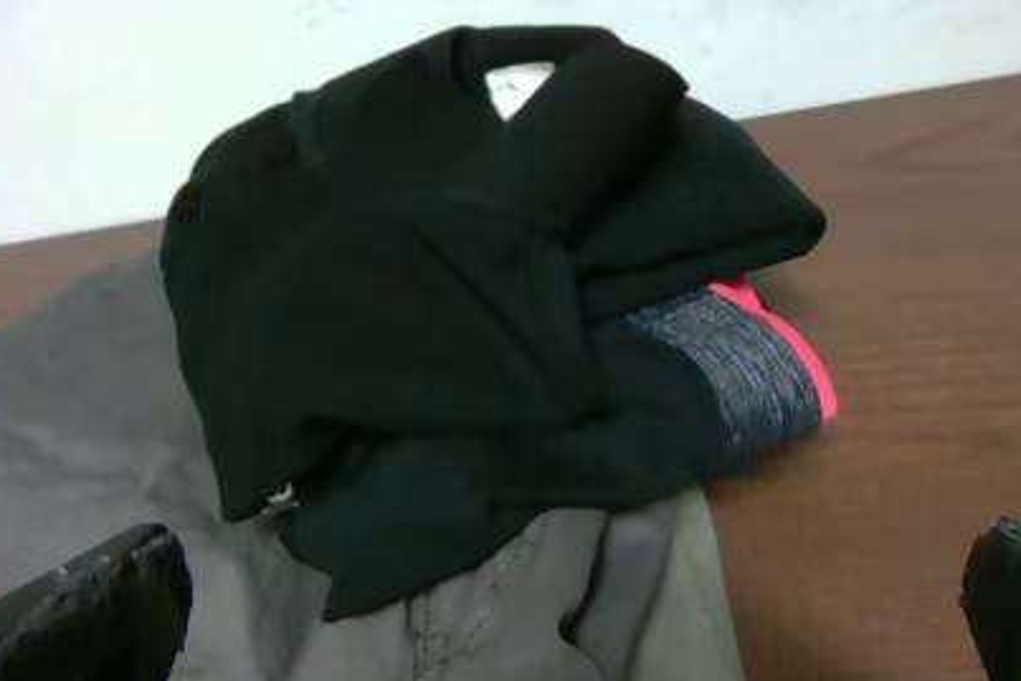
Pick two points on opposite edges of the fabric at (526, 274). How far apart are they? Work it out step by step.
True span ≈ 22.2 cm
Endpoints: (199, 402), (782, 176)
Span in pixels = √((782 − 199)² + (402 − 176)²) = 625 px
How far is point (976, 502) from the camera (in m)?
0.292
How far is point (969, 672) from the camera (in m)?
0.242
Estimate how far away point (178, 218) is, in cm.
29.4
